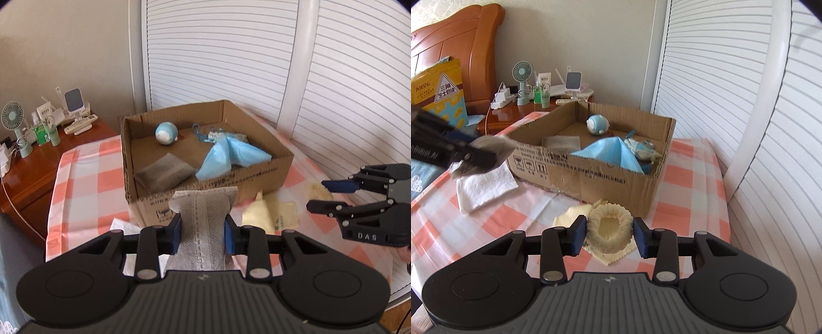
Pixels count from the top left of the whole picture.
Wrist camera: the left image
> Quick check: width of the blue-and-white round toy seen at (166, 133)?
4.6 centimeters
> nearer the camera? the grey fabric pouch seen at (204, 221) or the open cardboard box seen at (257, 177)
The grey fabric pouch
